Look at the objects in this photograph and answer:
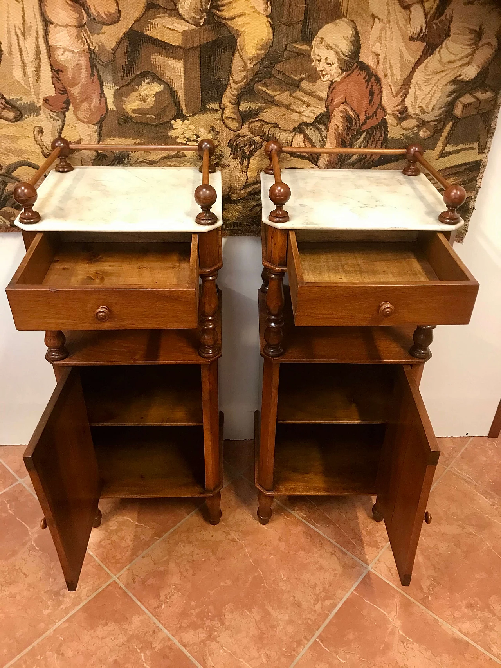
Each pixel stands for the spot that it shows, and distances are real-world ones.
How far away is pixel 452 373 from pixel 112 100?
52.1 inches

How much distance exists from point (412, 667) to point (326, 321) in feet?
2.92

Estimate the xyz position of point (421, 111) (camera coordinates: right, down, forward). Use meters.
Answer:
(0.42, -0.54, 1.27)

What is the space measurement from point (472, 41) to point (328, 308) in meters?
0.73

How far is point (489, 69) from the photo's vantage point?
1.21 m

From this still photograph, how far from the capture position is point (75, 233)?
4.26 ft

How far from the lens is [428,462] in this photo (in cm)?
101

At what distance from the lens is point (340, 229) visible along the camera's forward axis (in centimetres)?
111

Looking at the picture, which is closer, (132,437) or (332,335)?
(332,335)

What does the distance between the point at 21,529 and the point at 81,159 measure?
1087mm

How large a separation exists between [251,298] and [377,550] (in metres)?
0.82

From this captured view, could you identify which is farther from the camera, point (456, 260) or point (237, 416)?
point (237, 416)

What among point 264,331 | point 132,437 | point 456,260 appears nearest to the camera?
point 456,260

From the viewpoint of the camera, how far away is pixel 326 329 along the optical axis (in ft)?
4.40

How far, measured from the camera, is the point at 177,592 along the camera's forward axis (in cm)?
141

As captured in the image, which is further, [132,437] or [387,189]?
[132,437]

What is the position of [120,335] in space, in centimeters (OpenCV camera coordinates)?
(-32, 0, 130)

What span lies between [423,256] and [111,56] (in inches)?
33.7

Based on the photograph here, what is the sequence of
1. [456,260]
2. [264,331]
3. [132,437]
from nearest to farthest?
[456,260] → [264,331] → [132,437]

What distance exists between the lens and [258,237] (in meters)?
1.45

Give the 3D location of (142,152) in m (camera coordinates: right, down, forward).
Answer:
(-0.27, -0.46, 1.31)

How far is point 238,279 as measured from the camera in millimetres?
1527

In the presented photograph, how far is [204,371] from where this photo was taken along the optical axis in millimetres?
1242
